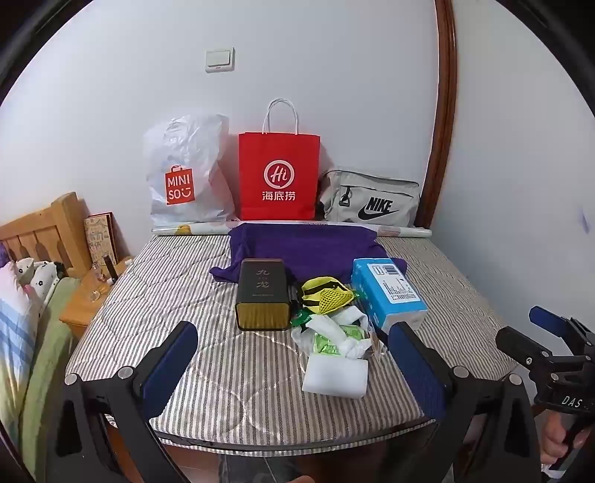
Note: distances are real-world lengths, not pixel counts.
[request] How far does pixel 444,201 sit from pixel 106,203? Use a full sentence.
[reply] The vector from pixel 106,203 to pixel 444,201 has a length of 1.330 m.
[request] How far back from the lens is pixel 334,158? Use a full sentence.
[reply] Pixel 334,158 is at a depth of 0.713 m.
[request] What is the direct line distance between pixel 108,277 and pixel 268,137? Tell me briefly.
[reply] Straight-line distance, pixel 108,277 to pixel 268,137: 0.748 m.
[request] What distance separates pixel 268,137 from the camera? Use a full sentence.
[reply] By my estimate, pixel 268,137 is 0.556 m from the camera.
[request] In three-dimensional space, how far apart are pixel 316,113 and pixel 436,87? Use a full sentence.
[reply] From pixel 316,113 to pixel 436,87 it is 0.512 m.
[request] Which sits in front relative to the camera, pixel 316,113 or pixel 444,201? Use a full sentence.
[reply] Of pixel 316,113 and pixel 444,201, the camera is closer to pixel 316,113.
[request] Estimate the distance between the camera and pixel 106,203. Use a full sentence.
[reply] The range from the camera to pixel 106,203 is 0.655 m.
[request] What's the depth to pixel 436,87? Use a full sentence.
[reply] In camera coordinates, pixel 436,87 has a depth of 0.562 m.
